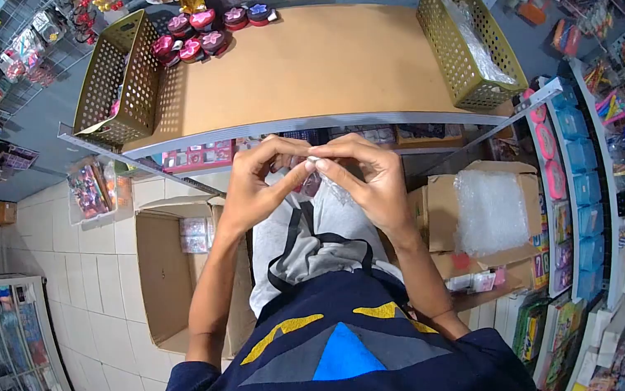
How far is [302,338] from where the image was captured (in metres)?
0.285

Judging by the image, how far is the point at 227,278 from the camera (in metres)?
0.319

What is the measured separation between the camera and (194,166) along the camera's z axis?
1.979ft

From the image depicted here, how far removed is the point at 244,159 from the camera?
24.9 centimetres

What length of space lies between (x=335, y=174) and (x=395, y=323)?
0.675 ft

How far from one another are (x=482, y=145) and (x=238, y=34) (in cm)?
122.0

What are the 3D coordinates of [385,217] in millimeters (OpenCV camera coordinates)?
(77, 23, 261)

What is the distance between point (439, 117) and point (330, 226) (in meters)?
0.358

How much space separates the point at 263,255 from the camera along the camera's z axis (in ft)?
1.902

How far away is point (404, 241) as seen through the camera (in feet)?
0.905

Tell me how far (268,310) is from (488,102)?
58.8 centimetres

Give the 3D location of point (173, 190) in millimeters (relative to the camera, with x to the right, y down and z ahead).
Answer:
(-725, -30, 1201)

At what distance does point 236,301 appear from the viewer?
0.677m

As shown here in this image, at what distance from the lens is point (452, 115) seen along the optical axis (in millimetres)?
440

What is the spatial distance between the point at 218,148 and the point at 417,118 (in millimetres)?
473

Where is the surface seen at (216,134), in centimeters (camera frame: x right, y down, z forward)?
(-17.7, -11.5, 44.2)

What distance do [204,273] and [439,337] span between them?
31.4cm

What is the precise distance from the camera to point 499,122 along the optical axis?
0.460 meters
